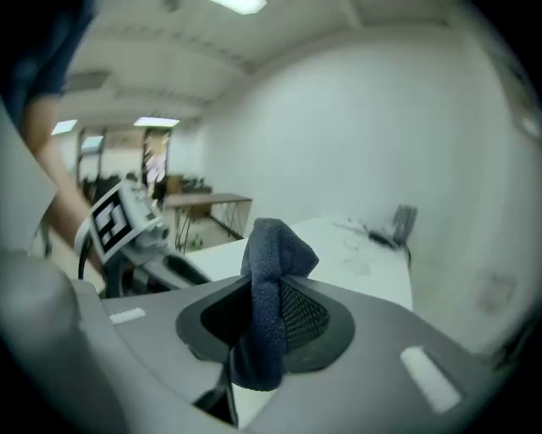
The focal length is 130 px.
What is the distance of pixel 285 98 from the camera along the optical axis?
1.065 m

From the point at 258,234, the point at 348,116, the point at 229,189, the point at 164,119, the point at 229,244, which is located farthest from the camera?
the point at 164,119

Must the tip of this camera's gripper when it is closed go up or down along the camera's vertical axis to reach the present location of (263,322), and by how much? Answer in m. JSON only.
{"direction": "down", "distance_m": 0.035}

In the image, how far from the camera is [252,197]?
5.193ft

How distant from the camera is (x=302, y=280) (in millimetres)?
93

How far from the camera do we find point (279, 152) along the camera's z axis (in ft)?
3.992

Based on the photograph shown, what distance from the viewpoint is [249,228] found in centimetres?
172.0

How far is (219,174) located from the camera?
2136mm

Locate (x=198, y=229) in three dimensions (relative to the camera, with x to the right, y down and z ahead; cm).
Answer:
(-133.0, 28.8, 220.1)

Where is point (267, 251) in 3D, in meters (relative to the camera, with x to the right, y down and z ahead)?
(-0.002, 0.030, 0.101)

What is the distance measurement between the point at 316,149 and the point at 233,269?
40.84 inches

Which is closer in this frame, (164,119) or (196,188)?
(196,188)

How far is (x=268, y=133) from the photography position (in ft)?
4.239

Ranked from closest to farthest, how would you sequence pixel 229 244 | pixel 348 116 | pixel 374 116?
pixel 229 244
pixel 374 116
pixel 348 116

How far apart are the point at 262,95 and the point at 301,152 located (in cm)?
104.3

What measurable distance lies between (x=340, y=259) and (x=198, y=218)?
2.796m

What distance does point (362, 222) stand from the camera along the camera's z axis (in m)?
0.770

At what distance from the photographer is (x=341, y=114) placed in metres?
0.751

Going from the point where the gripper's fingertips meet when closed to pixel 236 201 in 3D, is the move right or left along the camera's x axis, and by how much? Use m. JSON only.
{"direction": "left", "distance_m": 0.384}

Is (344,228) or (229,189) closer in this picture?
(344,228)

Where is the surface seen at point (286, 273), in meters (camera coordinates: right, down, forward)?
(0.014, 0.052, 0.106)

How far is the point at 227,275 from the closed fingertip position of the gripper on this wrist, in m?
0.259

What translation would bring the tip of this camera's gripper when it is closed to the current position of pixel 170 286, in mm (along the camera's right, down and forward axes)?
(-103, 28, 3)

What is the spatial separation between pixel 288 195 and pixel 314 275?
946 millimetres

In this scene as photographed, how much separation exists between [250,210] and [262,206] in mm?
238

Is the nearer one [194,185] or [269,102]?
[269,102]

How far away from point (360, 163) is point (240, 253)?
3.031 ft
